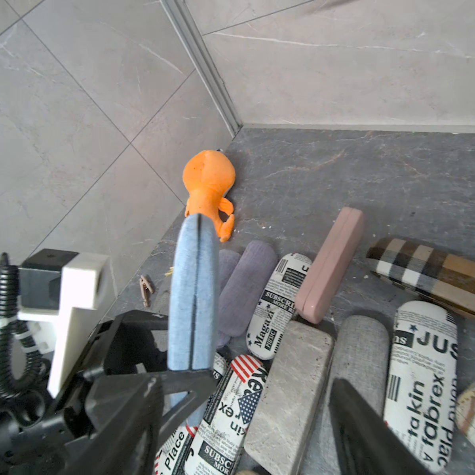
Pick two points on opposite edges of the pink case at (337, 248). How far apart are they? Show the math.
Real size ≈ 16.2 cm
Edge pixels: (304, 318), (357, 209)
Apparent size = √((357 - 304)² + (318 - 209)²) = 121 px
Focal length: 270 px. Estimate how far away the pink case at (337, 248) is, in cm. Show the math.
Depth = focal length · real size / apparent size = 270 · 16.2 / 121 = 36.1 cm
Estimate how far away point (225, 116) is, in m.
0.810
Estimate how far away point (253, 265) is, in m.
0.443
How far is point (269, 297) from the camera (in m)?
0.412
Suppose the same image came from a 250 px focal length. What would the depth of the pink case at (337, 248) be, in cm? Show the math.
Depth = focal length · real size / apparent size = 250 · 16.2 / 121 = 33.5 cm
